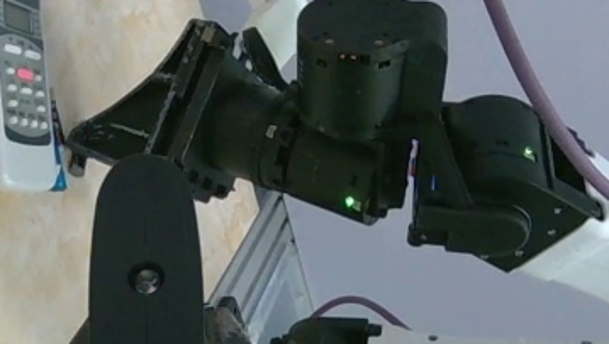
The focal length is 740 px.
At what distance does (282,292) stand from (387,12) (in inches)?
21.09

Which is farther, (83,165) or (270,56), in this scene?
(83,165)

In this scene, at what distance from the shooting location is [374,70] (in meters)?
0.350

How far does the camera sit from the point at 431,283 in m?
0.891

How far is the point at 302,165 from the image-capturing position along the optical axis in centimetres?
40.7

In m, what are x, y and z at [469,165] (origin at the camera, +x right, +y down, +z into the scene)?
(0.077, -0.002, 0.378)

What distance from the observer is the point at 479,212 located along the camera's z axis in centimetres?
37.6

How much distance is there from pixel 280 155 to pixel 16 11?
0.179 m

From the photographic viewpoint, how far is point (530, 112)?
400mm

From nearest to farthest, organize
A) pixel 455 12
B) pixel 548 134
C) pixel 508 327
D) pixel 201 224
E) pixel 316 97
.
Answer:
pixel 316 97 < pixel 548 134 < pixel 201 224 < pixel 455 12 < pixel 508 327

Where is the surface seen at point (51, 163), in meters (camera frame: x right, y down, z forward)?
(-0.155, -0.006, 0.433)

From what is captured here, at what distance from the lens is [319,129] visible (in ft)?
1.254

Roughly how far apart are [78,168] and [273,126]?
153 millimetres

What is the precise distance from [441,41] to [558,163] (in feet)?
0.319

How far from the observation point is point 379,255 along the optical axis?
89.4 centimetres

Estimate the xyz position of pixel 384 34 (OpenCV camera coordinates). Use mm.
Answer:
(34, -62, 351)

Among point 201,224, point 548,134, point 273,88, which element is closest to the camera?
point 548,134

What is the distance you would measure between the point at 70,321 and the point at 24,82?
0.513 feet

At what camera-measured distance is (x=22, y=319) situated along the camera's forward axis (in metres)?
0.410

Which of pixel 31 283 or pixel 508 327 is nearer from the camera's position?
pixel 31 283

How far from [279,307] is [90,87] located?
1.298 ft

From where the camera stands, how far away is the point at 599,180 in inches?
15.76

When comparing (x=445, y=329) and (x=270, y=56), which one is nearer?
(x=270, y=56)
